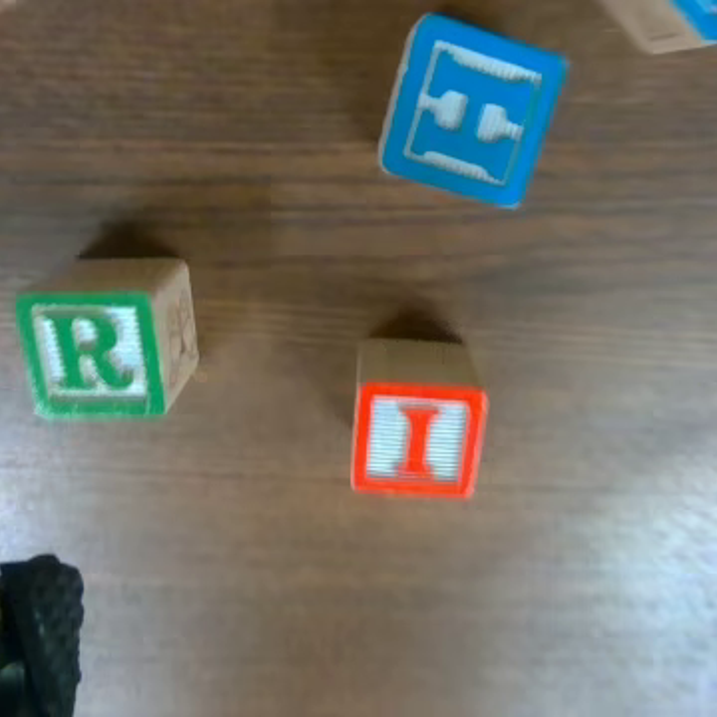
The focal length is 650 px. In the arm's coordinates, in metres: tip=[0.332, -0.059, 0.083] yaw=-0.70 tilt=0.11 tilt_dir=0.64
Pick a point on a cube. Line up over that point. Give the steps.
Cube: at (423, 397)
Where the gripper would land: (388, 418)
Offset right in the picture ~ 0.008 m
Offset up in the picture ~ 0.005 m
Picture right, in the arm's axes = (cos(yaw), sin(yaw)) = (cos(-0.70), sin(-0.70)) = (0.765, -0.644)
Picture up, in the arm's axes = (-sin(yaw), cos(yaw)) = (0.644, 0.765)
Move = offset right * picture right + offset up * picture up = 0.008 * (0.765, -0.644) + 0.005 * (0.644, 0.765) = (0.009, -0.001) m
Goal = tip + move = (0.332, -0.059) + (0.009, -0.001) = (0.341, -0.060) m
Distance to move = sqrt(0.009**2 + (-0.001)**2) = 0.009 m
Already lined up (within 0.02 m)? 0.009 < 0.02, so yes
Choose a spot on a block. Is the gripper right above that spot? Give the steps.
Block: at (480, 82)
Where the gripper would land: (388, 418)
Offset right in the picture ~ 0.018 m
Offset up in the picture ~ 0.072 m
Picture right, in the arm's axes = (cos(yaw), sin(yaw)) = (cos(-0.70), sin(-0.70)) = (0.765, -0.644)
Picture up, in the arm's axes = (-sin(yaw), cos(yaw)) = (0.644, 0.765)
Move = offset right * picture right + offset up * picture up = 0.018 * (0.765, -0.644) + 0.072 * (0.644, 0.765) = (0.060, 0.043) m
Goal = tip + move = (0.332, -0.059) + (0.060, 0.043) = (0.392, -0.016) m
Distance to move = sqrt(0.060**2 + 0.043**2) = 0.074 m
Lined up (within 0.02 m)? 0.074 >= 0.02, so no
